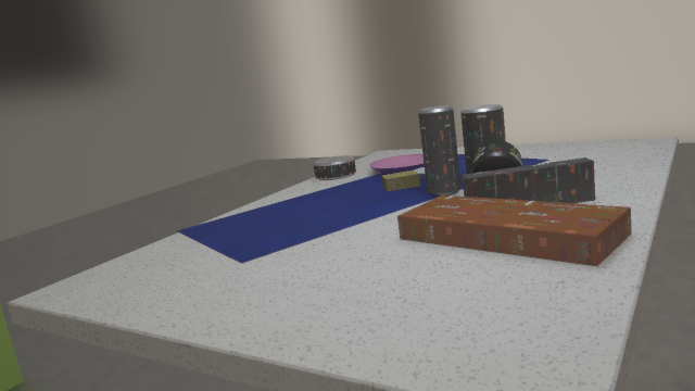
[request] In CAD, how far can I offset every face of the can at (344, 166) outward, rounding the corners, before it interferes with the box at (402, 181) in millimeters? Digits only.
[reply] 156
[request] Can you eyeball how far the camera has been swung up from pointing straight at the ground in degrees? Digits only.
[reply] 77
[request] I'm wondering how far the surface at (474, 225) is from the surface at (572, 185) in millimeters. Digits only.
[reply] 200
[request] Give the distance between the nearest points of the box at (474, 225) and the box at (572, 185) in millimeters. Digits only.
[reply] 4
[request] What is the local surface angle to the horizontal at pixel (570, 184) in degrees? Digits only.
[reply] 90
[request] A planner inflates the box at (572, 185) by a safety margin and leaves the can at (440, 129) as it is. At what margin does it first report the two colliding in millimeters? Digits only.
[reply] 101
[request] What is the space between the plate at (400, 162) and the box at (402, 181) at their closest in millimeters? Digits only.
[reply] 71
